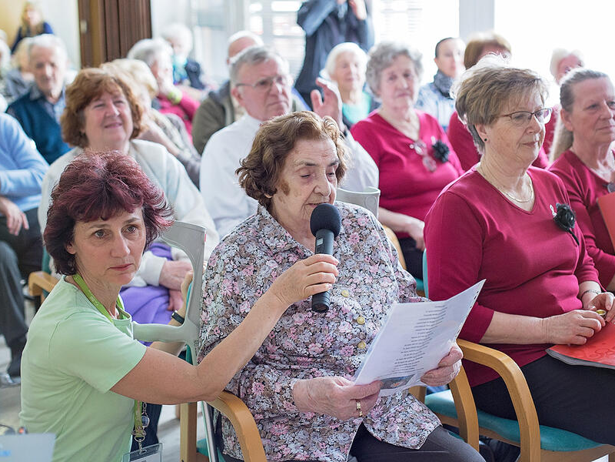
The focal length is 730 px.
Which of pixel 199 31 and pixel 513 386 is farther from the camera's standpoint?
pixel 199 31

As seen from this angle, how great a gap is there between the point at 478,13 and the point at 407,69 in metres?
2.08

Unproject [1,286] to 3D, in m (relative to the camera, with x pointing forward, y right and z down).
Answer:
(3.32, -1.40, 0.25)

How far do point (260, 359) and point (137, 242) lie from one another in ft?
1.28

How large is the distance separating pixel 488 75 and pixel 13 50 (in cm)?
559

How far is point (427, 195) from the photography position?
3.16 metres

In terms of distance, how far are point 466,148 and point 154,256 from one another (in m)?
1.49

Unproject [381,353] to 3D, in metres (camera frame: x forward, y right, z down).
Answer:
(1.37, 0.14, 0.23)

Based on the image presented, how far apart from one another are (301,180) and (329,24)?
12.7 feet

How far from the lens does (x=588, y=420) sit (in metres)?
1.82

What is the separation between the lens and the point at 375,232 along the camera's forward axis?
184 cm

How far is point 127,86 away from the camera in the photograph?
2.84 m

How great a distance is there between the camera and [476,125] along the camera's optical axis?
6.98 ft

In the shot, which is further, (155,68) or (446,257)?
(155,68)

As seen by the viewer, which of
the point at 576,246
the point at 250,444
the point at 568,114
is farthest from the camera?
the point at 568,114

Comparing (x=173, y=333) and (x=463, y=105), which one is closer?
(x=173, y=333)

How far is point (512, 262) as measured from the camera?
1.95 metres

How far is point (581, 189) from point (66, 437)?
182 cm

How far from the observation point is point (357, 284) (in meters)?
1.75

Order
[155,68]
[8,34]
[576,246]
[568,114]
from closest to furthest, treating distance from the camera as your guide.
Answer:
[576,246] < [568,114] < [155,68] < [8,34]

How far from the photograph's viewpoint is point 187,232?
72.3 inches

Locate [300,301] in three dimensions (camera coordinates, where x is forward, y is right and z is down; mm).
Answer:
(1677, -17, 162)

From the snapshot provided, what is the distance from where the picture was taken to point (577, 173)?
247 centimetres
